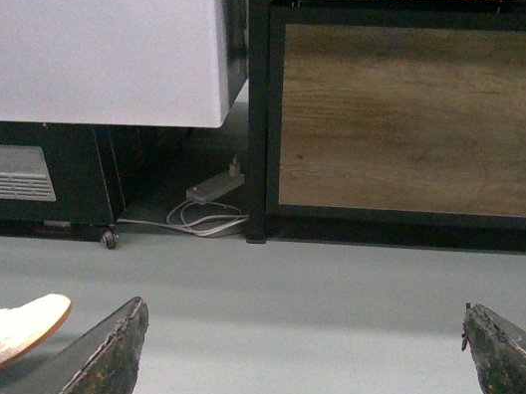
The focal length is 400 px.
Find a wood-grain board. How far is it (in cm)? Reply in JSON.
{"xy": [403, 118], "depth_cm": 90.4}
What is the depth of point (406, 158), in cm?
95.4
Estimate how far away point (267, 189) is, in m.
1.005
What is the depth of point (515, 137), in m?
0.909
